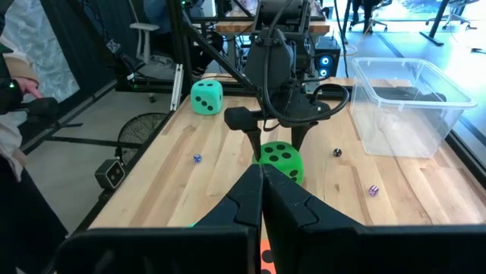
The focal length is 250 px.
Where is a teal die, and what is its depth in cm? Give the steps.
Location: (206, 90)
Endpoints: (206, 80), (206, 114)
Size in pixels = 114 - 80 = 34 px
True size: about 10.0 cm
Distance from the camera = focal length * true size / size in pixels = 250 * 10.0 / 34 = 73.5 cm
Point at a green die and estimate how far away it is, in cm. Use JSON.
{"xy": [281, 155], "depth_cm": 45.3}
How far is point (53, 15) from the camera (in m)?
2.16
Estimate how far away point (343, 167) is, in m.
0.54
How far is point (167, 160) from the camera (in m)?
0.58
